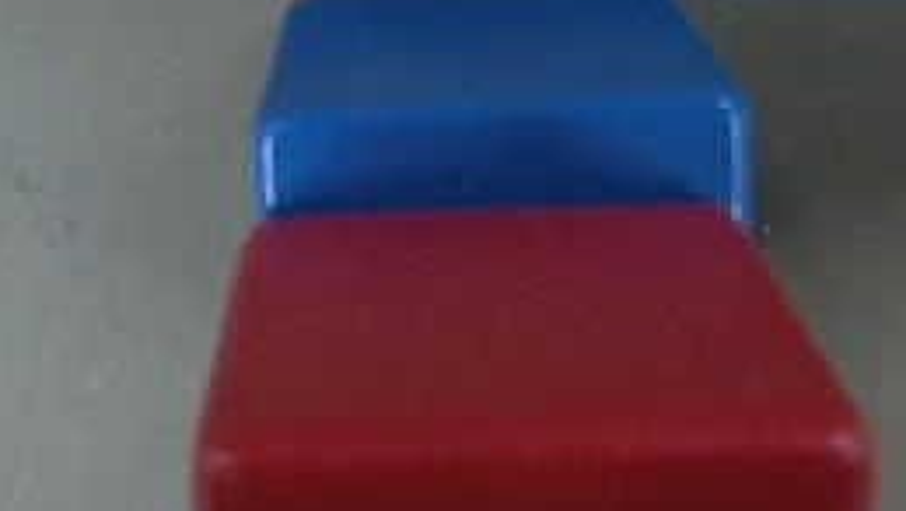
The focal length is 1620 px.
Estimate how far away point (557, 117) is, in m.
0.160
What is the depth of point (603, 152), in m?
0.161
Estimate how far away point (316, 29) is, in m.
0.192
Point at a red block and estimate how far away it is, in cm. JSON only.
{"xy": [536, 470], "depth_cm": 12.2}
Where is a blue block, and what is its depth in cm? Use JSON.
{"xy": [575, 89], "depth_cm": 16.4}
